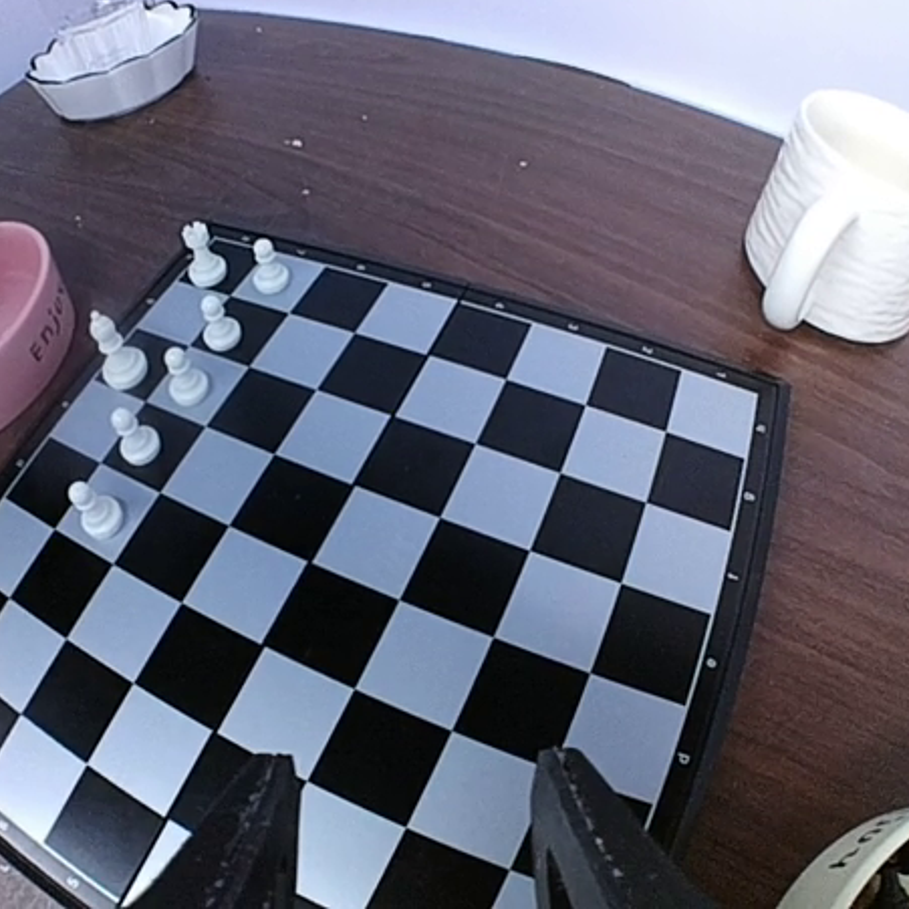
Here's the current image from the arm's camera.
**Could you tell me the side and height adjustment to line the gripper up with the ribbed white mug at (x=867, y=194)? Measure in centimetres. Number only. Positive means right and up.**
18.5, 8.1

**Need the left-right offset of the board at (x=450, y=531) wrt the fingertips. Measure in centimetres. Number only. Count right as positive.**
1.3

**Given the wrist camera frame, should the end effector be moved up or down to point directly at the pink bowl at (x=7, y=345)?**
up

**With 9.8 cm more along my pointing direction, would I still be short of the board?**
yep

**How far to the left or right of where the gripper is pointing is the pink bowl? Measure in centimetres. Number only. Positive means right.**
-17.5

**how far do the fingers have to go forward to get to the pink bowl
Measure in centimetres. Number only.**
18.9

